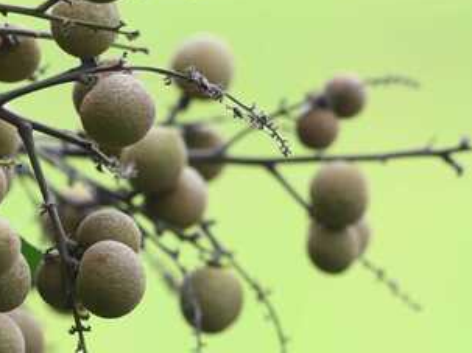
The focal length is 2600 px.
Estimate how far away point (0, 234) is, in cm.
79.8
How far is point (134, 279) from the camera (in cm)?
83.3
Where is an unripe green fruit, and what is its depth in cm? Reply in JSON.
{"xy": [109, 279], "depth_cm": 82.8}
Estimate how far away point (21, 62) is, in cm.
89.9
